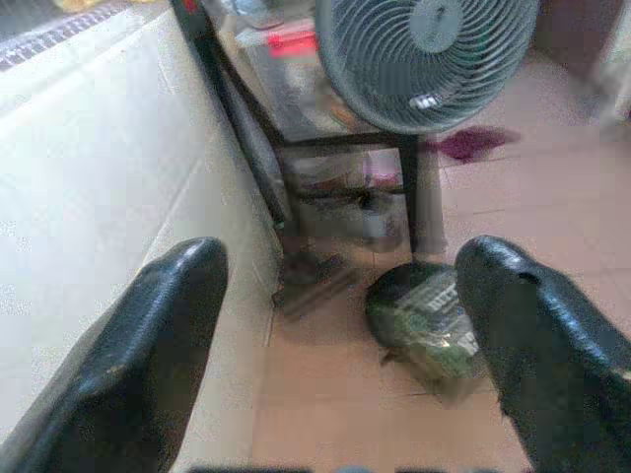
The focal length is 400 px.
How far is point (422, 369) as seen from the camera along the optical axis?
81.6 cm

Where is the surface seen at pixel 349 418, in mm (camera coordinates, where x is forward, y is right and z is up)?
(797, 61, -364)

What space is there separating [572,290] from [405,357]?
82.0 cm

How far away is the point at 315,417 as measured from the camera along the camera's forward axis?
80.6 centimetres

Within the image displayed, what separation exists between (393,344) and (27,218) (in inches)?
27.09

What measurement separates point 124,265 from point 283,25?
0.500m

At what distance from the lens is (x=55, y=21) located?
465 mm

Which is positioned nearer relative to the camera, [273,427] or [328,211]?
[273,427]

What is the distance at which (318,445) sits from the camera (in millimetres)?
775

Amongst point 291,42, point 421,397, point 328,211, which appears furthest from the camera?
point 328,211

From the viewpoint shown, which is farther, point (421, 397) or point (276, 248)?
point (276, 248)

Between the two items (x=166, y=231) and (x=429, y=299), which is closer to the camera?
(x=166, y=231)

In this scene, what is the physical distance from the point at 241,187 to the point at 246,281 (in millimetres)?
207

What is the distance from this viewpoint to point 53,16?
0.465m

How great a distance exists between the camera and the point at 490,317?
3.40 inches

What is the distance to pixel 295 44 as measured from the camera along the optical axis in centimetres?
68.4

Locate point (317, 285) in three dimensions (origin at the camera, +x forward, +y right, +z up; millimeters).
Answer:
(952, -2, -117)

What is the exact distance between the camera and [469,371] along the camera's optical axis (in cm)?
69.5

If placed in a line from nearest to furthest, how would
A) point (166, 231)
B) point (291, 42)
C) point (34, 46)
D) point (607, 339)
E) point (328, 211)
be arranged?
point (607, 339), point (34, 46), point (166, 231), point (291, 42), point (328, 211)

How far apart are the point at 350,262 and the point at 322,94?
45.5 centimetres

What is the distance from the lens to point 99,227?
461 millimetres

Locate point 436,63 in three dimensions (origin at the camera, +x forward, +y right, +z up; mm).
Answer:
(455, 134, 196)

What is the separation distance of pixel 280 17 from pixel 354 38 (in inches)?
15.00
